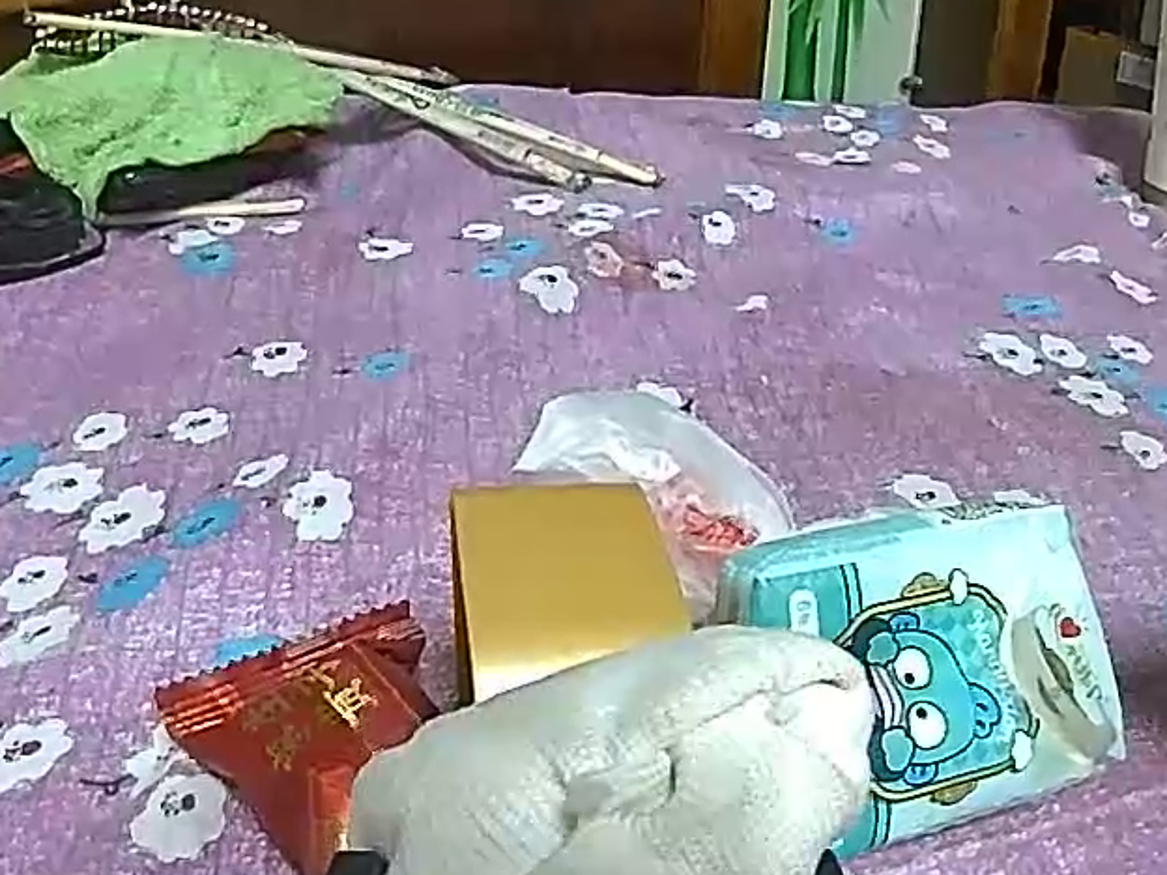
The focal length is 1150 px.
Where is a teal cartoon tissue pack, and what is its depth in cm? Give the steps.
Location: (941, 662)
Endpoints: (879, 513), (971, 819)
Size in the image = sqrt((971 - 879)^2 + (819 - 513)^2) = 320 px
Actual size ≈ 5.9 cm
Distance from the camera = focal length * actual size / size in the image = 1150 * 5.9 / 320 = 21.2 cm
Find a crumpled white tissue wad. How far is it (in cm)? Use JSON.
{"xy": [614, 821], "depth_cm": 9.8}
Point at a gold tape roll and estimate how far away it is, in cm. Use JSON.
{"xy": [567, 578], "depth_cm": 16.5}
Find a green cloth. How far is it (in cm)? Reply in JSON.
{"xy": [156, 101], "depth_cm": 44.1}
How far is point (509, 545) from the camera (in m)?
0.171
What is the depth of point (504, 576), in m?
0.165
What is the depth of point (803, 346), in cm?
37.5
